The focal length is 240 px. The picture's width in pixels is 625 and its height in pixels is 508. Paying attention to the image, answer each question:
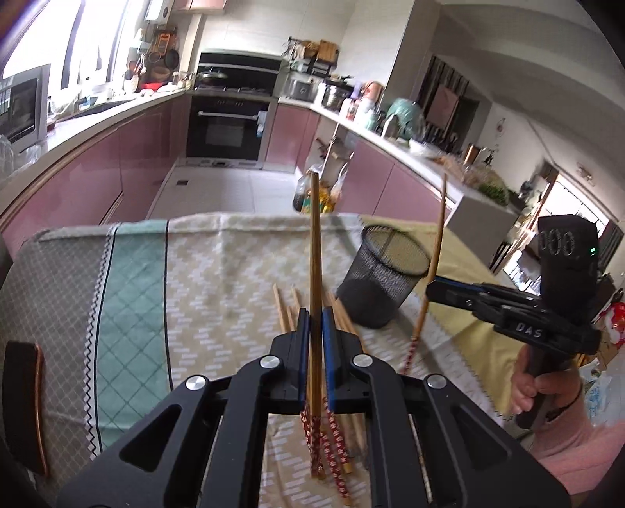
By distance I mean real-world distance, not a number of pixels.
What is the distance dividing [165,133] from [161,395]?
6.133 feet

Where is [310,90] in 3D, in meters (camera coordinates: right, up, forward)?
(-0.033, 1.675, 2.065)

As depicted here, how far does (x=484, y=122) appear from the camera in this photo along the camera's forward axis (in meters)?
3.308

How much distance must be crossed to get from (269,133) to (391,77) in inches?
49.24

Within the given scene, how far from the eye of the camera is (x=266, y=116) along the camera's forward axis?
197.0 cm

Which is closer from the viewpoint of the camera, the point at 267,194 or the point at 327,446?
the point at 327,446

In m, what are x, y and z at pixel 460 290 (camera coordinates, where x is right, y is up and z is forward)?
(0.118, -0.030, 0.167)

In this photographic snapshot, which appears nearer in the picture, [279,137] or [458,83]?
[279,137]

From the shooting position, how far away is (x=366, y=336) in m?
0.269

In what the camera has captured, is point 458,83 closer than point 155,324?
No

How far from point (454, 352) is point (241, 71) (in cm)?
273.6

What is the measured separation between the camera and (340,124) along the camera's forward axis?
1569 millimetres

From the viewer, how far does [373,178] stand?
3.960 feet

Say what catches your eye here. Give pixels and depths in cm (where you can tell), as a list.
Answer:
- oven [230,129]: 195.9 cm
- patterned cloth [203,273]: 26.8 cm
- wooden chopstick [314,242]

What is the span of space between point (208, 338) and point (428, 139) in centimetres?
403.4

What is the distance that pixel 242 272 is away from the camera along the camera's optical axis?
0.291 meters

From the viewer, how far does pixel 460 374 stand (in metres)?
0.244

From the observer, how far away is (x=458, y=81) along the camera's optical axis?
2.607m
